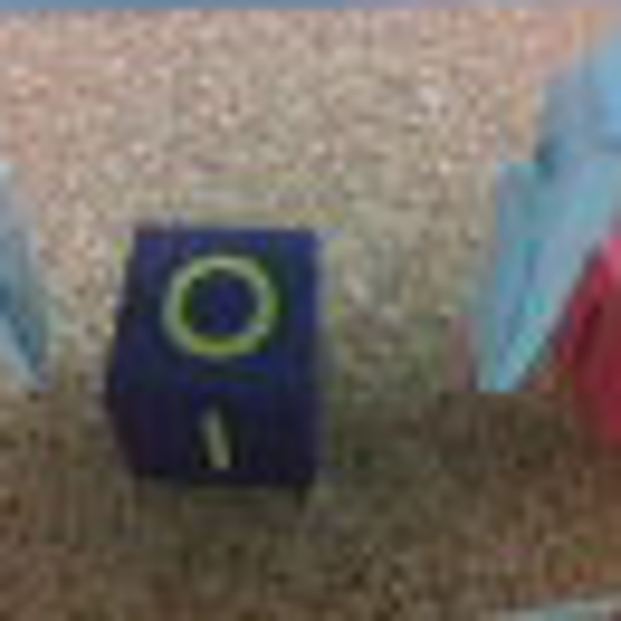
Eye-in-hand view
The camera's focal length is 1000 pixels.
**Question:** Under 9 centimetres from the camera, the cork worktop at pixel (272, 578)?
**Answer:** no

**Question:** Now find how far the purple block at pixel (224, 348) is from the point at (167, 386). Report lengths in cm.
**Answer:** 1.1 centimetres

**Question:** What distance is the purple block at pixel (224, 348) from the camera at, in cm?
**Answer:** 15.9 centimetres

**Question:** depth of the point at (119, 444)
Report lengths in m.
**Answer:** 0.173 metres

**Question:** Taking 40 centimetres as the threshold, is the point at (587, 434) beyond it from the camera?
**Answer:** no

